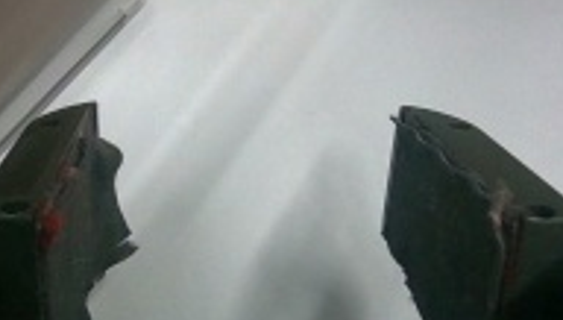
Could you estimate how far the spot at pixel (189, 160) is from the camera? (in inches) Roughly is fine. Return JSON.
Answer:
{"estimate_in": 5}
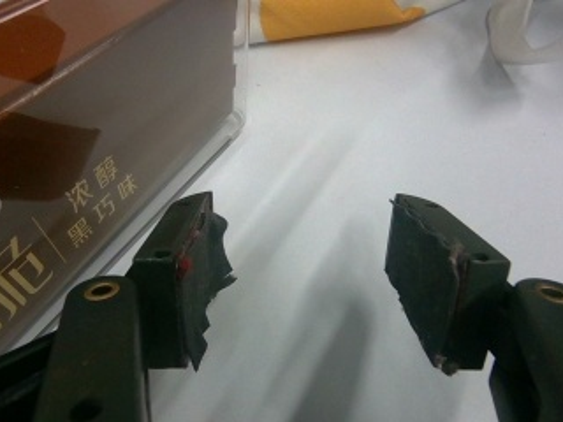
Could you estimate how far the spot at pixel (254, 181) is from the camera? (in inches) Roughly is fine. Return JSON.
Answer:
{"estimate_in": 6}
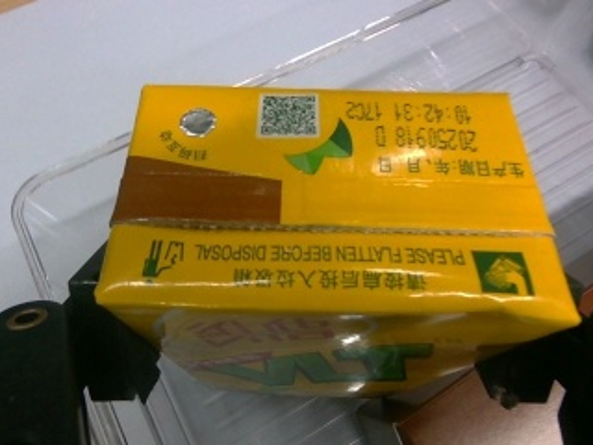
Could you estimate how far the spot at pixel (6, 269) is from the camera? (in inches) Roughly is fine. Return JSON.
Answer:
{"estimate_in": 7}
